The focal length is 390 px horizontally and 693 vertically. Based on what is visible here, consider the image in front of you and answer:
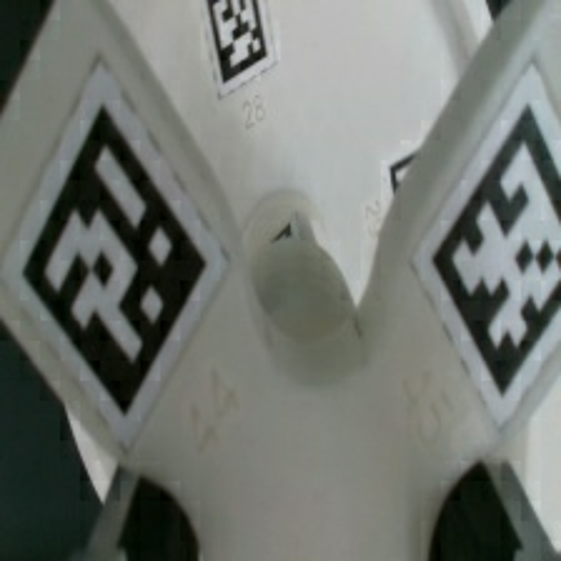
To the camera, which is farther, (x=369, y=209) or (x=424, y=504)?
(x=369, y=209)

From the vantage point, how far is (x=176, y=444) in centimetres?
6.6

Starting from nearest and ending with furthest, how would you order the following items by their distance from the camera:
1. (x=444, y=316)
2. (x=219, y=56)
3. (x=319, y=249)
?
(x=444, y=316) < (x=319, y=249) < (x=219, y=56)

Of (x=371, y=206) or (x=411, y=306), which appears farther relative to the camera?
(x=371, y=206)

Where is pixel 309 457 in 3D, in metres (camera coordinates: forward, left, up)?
(0.069, -0.004, -0.018)

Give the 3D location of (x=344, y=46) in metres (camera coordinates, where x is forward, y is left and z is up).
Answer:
(0.168, -0.025, 0.055)

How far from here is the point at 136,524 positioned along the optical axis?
0.215ft

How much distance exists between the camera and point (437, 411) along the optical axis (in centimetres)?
6.7

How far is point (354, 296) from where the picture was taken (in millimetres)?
183

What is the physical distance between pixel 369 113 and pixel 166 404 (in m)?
0.132

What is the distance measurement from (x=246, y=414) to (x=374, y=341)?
0.022 metres

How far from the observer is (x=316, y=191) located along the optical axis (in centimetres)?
17.6

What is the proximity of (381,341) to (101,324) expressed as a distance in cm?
4.4

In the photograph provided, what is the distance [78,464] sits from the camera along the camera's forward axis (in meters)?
0.196

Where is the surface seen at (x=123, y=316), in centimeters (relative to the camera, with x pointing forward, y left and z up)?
(6.0, 2.4, -0.3)

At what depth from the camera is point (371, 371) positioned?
0.066 meters

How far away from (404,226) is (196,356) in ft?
0.115

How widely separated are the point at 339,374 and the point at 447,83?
13.2cm

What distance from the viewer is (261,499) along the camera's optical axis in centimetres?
7.0

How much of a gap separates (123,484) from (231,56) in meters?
0.123

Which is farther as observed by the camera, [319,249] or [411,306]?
[319,249]

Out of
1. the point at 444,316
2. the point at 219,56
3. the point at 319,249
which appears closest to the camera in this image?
the point at 444,316

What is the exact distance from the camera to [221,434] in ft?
0.219
